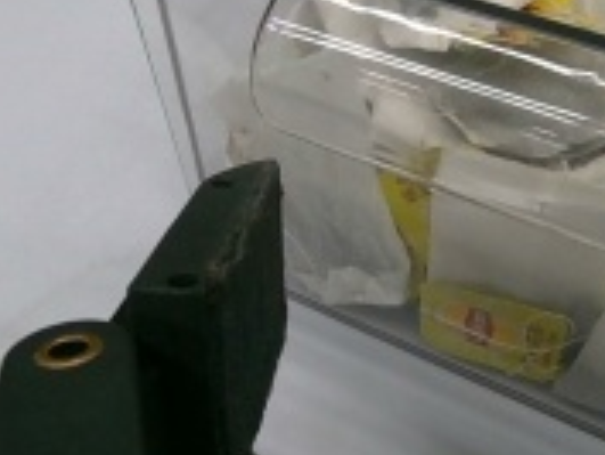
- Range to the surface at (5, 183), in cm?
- 23.5 centimetres
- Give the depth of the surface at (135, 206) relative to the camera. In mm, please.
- 224 millimetres
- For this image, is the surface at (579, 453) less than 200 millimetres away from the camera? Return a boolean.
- True
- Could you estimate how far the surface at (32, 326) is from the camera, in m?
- 0.199 metres
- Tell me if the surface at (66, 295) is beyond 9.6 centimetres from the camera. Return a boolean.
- True
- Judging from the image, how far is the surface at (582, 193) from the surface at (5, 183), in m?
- 0.182 metres
